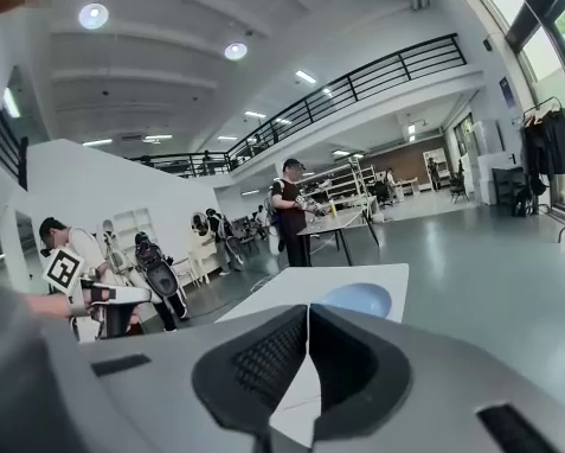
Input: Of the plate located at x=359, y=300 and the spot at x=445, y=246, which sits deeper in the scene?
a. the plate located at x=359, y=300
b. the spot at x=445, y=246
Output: b. the spot at x=445, y=246
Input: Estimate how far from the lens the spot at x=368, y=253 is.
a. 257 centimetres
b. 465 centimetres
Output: a. 257 centimetres
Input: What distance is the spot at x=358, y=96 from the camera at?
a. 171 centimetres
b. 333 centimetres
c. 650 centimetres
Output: b. 333 centimetres
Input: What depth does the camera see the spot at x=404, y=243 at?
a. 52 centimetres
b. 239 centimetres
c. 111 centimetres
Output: b. 239 centimetres
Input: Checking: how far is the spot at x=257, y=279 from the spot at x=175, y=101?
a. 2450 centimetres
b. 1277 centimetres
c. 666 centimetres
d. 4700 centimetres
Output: c. 666 centimetres
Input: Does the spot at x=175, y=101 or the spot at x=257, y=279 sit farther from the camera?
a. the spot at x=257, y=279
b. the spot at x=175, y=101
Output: b. the spot at x=175, y=101
